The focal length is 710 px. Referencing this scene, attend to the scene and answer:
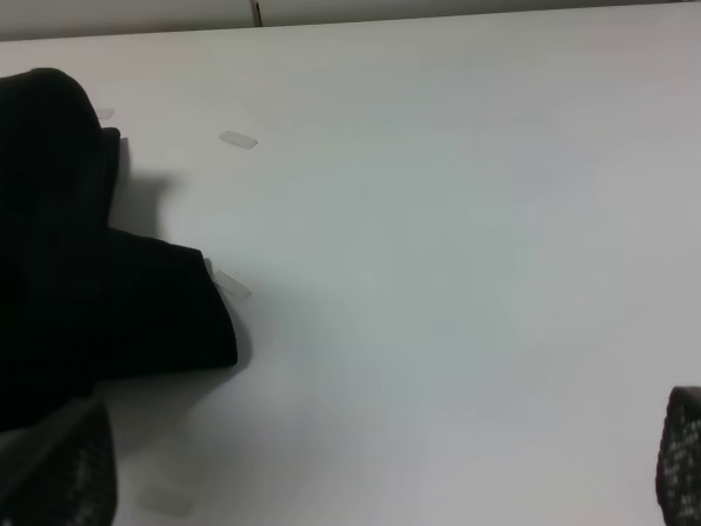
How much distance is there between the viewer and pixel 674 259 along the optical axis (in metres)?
0.470

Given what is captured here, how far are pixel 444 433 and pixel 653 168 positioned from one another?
0.268 metres

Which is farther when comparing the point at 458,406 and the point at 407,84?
the point at 407,84

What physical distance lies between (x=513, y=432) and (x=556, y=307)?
0.093 meters

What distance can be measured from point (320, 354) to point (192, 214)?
0.520 feet

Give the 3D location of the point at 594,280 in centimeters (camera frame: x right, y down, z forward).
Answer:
(15.8, 1.1, 46.4)

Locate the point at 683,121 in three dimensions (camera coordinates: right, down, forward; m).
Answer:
(0.259, -0.110, 0.558)

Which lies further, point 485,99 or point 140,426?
point 485,99

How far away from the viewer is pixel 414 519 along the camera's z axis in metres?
0.371

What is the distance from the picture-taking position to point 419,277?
47.5 centimetres

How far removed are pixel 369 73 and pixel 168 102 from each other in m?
0.174

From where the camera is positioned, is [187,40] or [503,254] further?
[187,40]

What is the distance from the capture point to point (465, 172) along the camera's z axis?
53.6cm

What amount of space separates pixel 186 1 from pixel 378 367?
0.433 metres

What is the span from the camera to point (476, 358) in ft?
1.414

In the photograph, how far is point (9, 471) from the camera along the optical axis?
9.5 centimetres

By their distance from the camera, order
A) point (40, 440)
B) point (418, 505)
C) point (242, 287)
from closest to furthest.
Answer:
point (40, 440)
point (418, 505)
point (242, 287)

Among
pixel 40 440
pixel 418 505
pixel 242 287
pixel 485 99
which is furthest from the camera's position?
pixel 485 99

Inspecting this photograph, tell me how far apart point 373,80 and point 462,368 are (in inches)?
11.61

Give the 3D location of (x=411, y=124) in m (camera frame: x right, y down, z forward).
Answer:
(0.049, -0.112, 0.577)

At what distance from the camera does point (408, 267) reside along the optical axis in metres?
0.480

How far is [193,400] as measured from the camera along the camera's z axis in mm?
425

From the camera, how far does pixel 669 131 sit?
21.72 inches
